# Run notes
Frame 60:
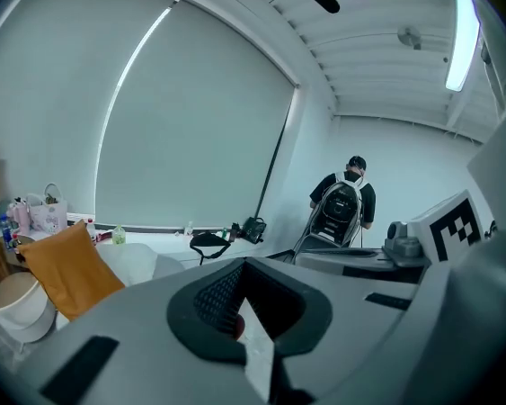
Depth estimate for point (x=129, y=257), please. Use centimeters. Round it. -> around 63 centimetres
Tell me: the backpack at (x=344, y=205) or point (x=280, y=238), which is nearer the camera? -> the backpack at (x=344, y=205)
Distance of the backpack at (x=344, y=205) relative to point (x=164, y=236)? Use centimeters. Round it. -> around 155 centimetres
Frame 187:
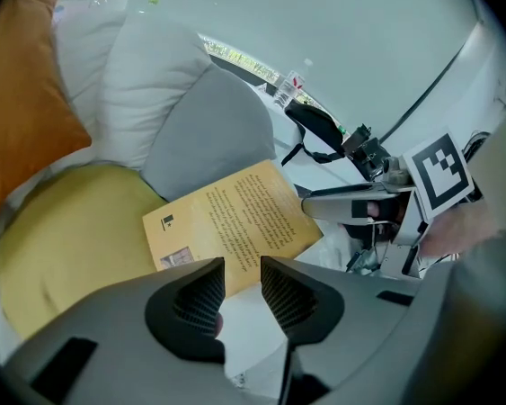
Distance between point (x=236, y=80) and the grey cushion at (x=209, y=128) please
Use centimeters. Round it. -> around 14 centimetres
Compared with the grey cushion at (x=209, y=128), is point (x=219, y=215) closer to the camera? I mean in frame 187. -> yes
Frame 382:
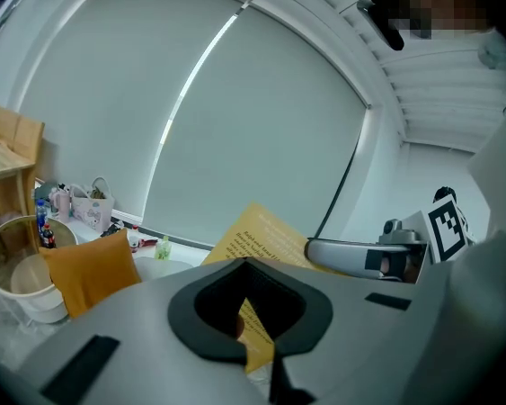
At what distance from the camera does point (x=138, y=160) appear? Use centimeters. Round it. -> around 69 centimetres
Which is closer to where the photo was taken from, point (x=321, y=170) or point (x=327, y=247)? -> point (x=327, y=247)
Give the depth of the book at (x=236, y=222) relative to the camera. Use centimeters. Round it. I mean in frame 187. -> around 19 centimetres
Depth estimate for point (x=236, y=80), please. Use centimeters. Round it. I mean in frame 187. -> around 23 centimetres
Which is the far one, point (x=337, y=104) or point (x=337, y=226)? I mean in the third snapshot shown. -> point (x=337, y=226)
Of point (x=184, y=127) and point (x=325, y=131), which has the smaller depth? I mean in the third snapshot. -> point (x=184, y=127)
